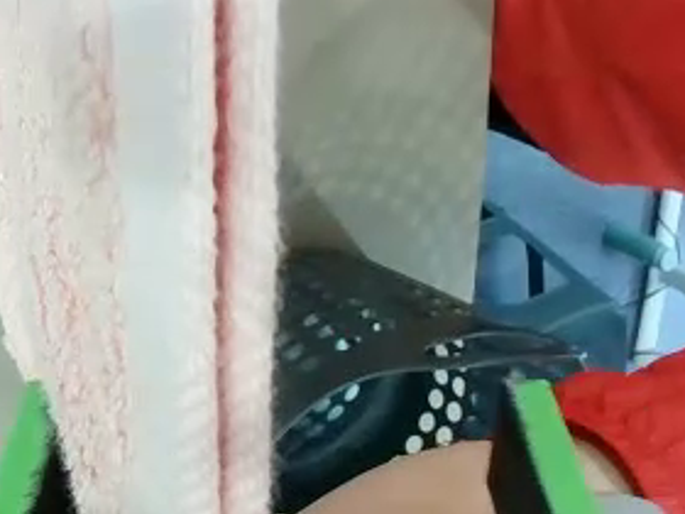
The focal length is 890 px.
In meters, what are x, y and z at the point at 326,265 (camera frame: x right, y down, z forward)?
(-0.010, 0.006, 0.570)

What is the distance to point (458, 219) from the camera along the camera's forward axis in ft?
2.173

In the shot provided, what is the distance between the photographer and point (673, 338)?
7.005 ft

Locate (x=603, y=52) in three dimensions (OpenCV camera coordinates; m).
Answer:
(0.166, -0.126, 0.534)

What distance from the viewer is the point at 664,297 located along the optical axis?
206.1 cm

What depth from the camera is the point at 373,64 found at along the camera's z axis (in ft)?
1.921

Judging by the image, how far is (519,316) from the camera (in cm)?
140.3

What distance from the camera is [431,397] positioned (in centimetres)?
65.6

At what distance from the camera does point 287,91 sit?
1.856 feet

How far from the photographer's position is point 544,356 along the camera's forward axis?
450 mm

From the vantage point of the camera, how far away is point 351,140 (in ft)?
1.962

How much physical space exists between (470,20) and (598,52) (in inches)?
4.19

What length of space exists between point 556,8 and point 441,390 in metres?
0.284

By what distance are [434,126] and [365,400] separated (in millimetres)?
215

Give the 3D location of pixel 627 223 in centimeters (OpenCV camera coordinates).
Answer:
(67.9, -7.1, 203.5)

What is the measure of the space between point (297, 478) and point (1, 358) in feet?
0.810
